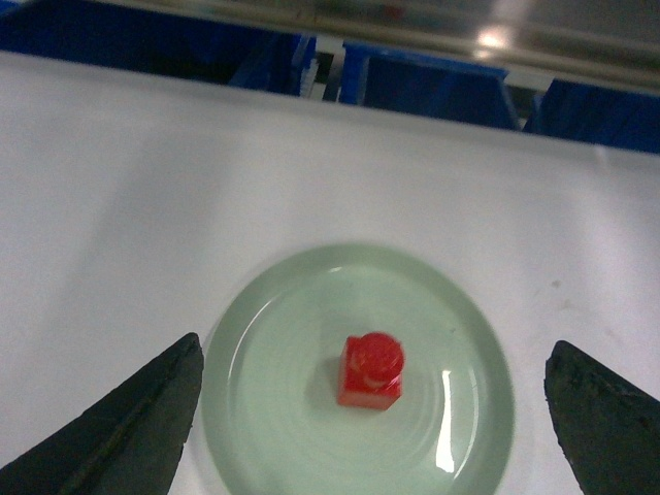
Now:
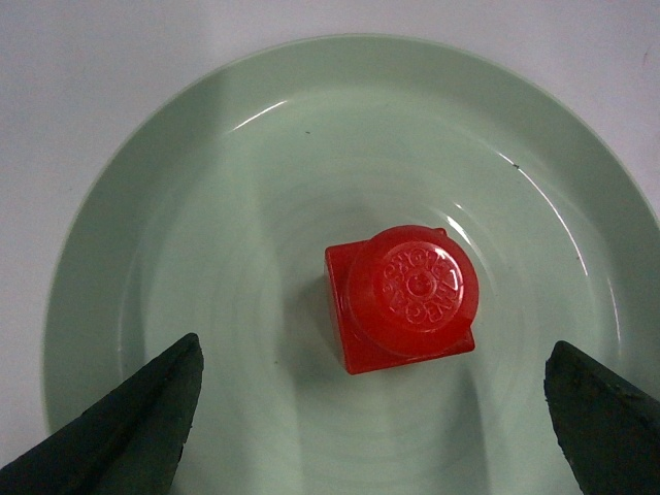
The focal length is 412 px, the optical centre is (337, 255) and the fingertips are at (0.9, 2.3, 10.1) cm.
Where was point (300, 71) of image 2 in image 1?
[354, 256]
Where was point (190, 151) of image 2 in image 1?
[291, 278]
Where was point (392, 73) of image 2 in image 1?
[399, 267]
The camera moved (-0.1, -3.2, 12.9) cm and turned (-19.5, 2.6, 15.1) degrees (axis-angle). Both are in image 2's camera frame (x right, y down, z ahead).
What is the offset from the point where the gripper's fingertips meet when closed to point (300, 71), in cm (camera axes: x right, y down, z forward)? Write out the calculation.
Match in image 1: (354, 256)
Lens distortion: small, but there's too little parallax to triangulate reliably
Estimated depth ≈ 14.4 cm
Right of the camera = (x − centre x) × depth / focal length = (300 − 337) × 14.4 / 412 = -1.3 cm
Down from the camera = (y − centre y) × depth / focal length = (71 − 255) × 14.4 / 412 = -6.4 cm
From the fingertips = (right, down, depth) − fingertips = (-1.3, -6.4, 14.4) − (0.9, 2.3, 10.1) = (-2.2, -8.7, 4.3) cm
Would closing now pinch that exact spot? no
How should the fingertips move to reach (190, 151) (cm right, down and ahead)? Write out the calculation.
Match in image 1: (291, 278)
Lens distortion: small
Without the rotation = (291, 278) rotated by (19.5, -2.6, -15.1) degrees = (259, 150)
Disparity in x = 259 − 190 = 69 px
Pixels from centre = 259 − 337 = -78 px
Depth = (focal length × move right − pixels from centre × move ahead) / disparity = (412 × (-0.1) − (-78) × 12.9) / 69 = (-41.2 − (-1006.2)) / 69 = 965 / 69 = 14.0 cm
Right of the camera = (x − centre x) × depth / focal length = (190 − 337) × 14.0 / 412 = -5.0 cm
Down from the camera = (y − centre y) × depth / focal length = (151 − 255) × 14.0 / 412 = -3.5 cm
From the fingertips = (right, down, depth) − fingertips = (-5.0, -3.5, 14.0) − (0.9, 2.3, 10.1) = (-5.9, -5.8, 3.9) cm
Would closing now pinch that exact spot? no
